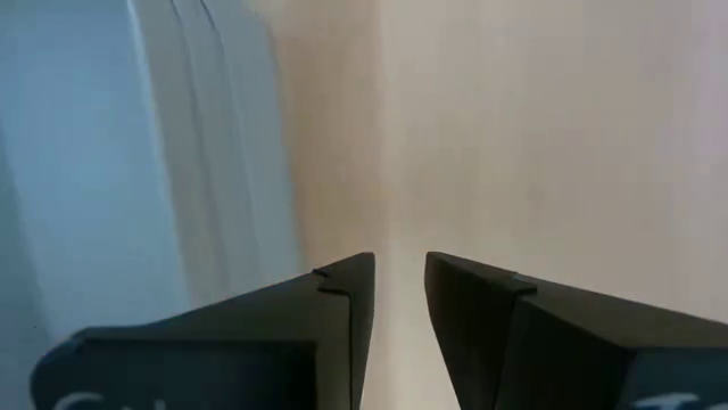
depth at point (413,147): 183 mm
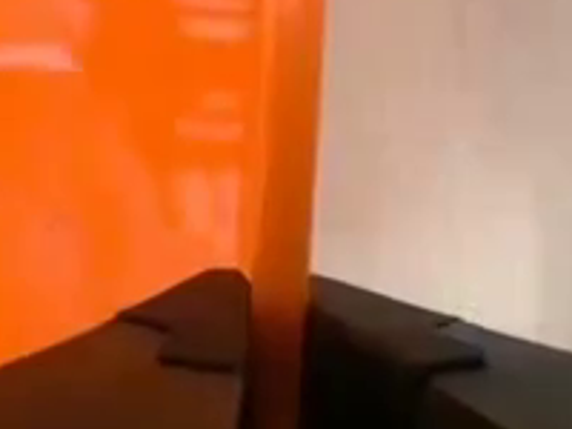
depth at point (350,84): 205 mm
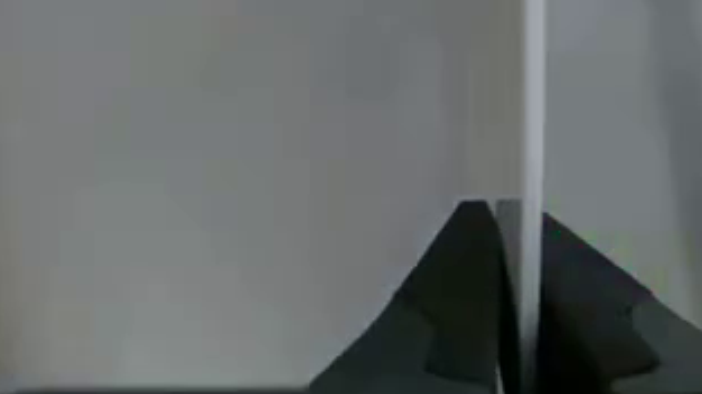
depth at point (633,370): 62 mm
